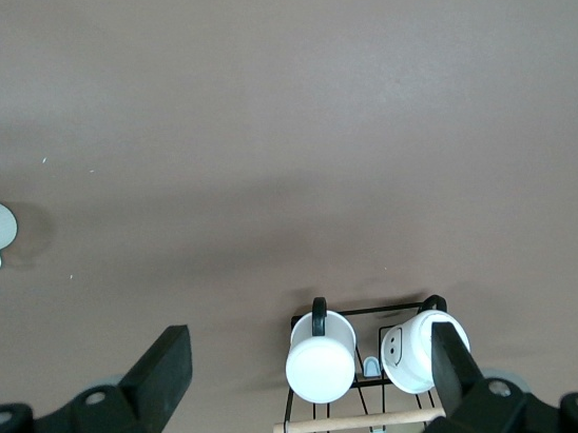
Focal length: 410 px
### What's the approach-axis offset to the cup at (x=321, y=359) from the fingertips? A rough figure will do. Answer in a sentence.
The forward offset of the cup at (x=321, y=359) from the gripper's fingertips along the gripper's axis is 31 cm.

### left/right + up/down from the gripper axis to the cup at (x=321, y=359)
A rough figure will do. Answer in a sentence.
The sideways and vertical offset from the gripper's axis to the cup at (x=321, y=359) is 1 cm to the left and 20 cm down.

